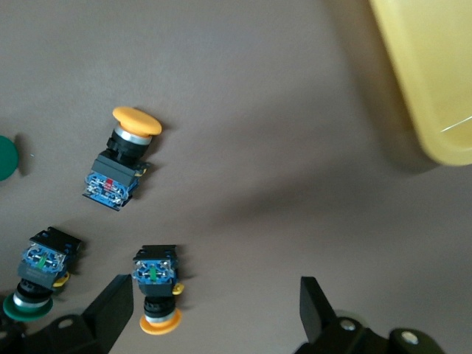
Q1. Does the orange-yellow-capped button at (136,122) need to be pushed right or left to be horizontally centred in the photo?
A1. Right.

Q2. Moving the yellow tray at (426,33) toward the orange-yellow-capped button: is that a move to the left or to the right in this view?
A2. Left.

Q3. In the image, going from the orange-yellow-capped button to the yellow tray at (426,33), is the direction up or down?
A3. Up.

